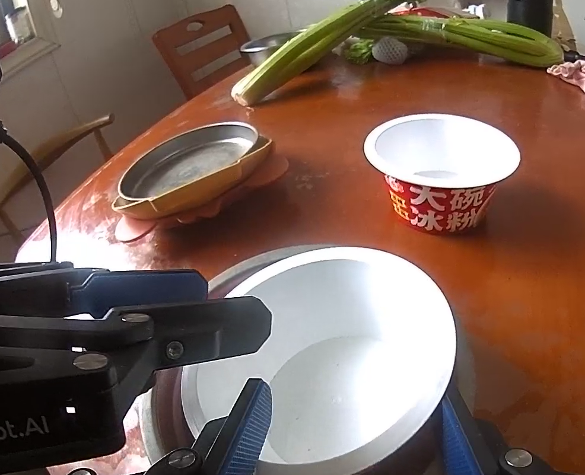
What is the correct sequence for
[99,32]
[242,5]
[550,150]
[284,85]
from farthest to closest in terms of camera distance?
[242,5] → [99,32] → [284,85] → [550,150]

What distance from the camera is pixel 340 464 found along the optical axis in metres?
0.088

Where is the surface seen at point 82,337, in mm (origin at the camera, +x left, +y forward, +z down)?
(49, 71, 20)

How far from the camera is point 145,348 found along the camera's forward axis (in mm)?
82

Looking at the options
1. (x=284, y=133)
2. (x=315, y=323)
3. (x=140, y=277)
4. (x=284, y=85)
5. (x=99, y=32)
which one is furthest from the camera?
(x=99, y=32)

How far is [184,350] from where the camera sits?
0.322 ft

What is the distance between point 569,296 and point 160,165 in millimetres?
381

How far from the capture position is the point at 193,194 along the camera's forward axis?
26.6 centimetres

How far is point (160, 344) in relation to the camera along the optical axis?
0.299 feet

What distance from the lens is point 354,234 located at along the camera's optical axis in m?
0.261

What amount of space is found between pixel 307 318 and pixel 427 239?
120 millimetres

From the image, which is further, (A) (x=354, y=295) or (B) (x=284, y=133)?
(B) (x=284, y=133)

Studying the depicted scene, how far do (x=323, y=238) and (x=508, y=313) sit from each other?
0.454 feet

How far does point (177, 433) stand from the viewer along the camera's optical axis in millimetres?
134

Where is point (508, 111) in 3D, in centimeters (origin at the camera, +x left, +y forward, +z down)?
(-25.8, 38.3, -16.9)

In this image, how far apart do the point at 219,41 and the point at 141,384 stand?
4.607ft

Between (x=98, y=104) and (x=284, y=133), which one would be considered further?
(x=98, y=104)

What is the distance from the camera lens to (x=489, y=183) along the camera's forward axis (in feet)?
0.630

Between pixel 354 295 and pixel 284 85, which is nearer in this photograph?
pixel 354 295

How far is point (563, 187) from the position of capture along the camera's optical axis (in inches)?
10.21

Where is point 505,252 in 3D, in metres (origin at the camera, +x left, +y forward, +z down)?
(-0.143, 0.218, 0.007)

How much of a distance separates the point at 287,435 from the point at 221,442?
6.4 cm

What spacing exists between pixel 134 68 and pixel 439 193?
4.488 feet
